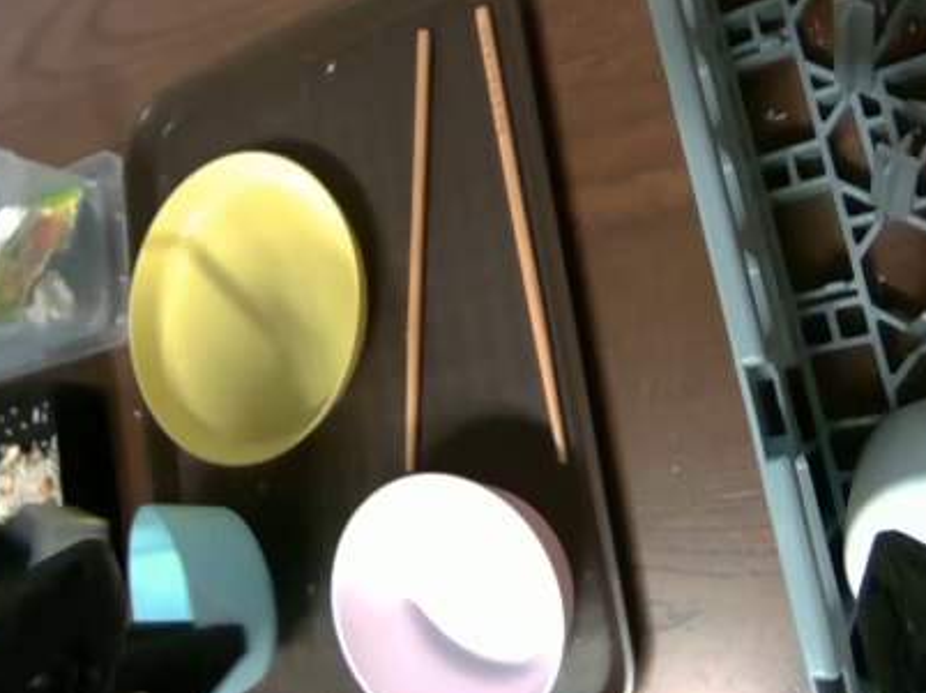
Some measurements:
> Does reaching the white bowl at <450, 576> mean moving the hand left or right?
Left.
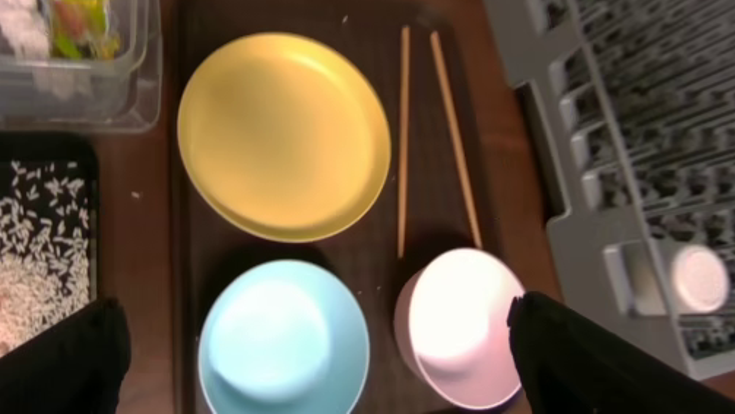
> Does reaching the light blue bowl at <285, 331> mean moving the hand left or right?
Left.
